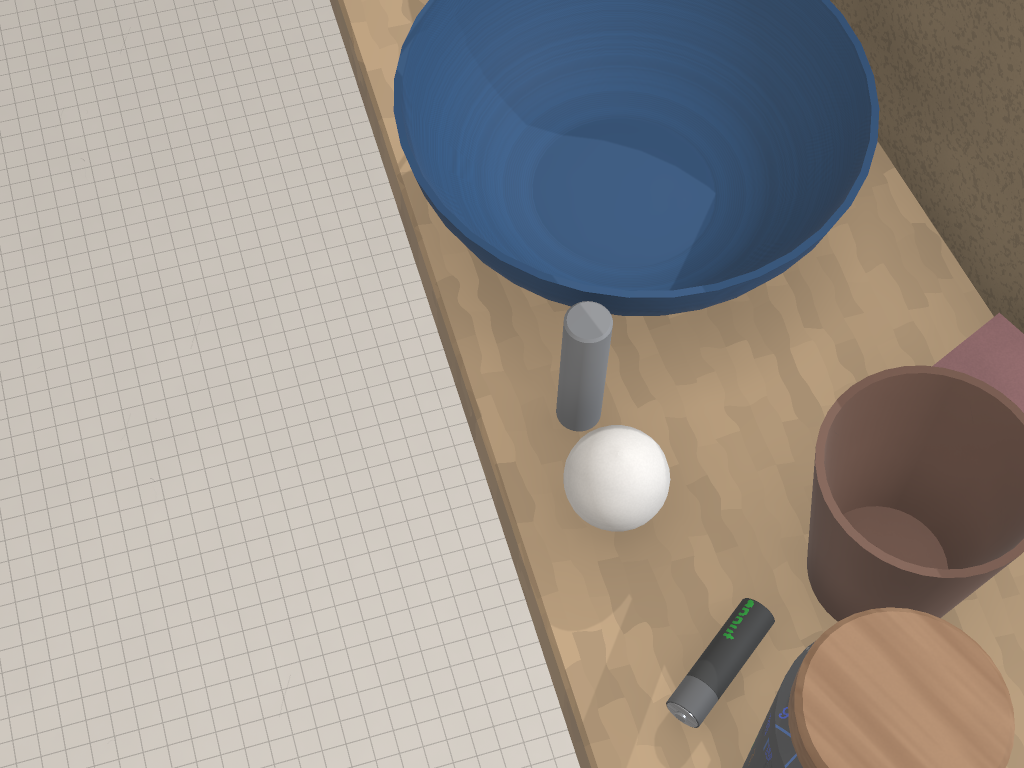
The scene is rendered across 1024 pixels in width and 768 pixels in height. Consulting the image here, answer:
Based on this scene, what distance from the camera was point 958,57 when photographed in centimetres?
64.3

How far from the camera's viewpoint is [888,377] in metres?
0.571

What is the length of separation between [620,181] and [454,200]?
80mm

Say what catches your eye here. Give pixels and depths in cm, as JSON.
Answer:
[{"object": "ball", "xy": [616, 478], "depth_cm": 60.3}, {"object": "cup", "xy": [915, 492], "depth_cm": 62.4}]

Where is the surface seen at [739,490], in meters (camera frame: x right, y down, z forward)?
(0.088, 0.041, 0.644)

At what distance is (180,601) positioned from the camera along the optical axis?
137.0 centimetres

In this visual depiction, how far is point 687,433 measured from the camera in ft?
2.151

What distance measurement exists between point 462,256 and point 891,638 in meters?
0.280

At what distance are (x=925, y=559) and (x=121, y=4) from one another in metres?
1.278

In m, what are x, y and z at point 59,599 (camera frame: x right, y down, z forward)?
(-0.372, 0.177, 1.369)

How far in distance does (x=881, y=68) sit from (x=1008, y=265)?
0.343ft

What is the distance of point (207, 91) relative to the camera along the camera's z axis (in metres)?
1.634

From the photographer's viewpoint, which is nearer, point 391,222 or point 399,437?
point 399,437

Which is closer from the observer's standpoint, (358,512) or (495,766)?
(495,766)

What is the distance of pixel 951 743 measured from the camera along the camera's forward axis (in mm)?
467

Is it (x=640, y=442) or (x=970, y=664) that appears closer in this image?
(x=970, y=664)

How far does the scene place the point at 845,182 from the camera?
65.2 centimetres

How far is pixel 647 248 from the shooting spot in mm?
694
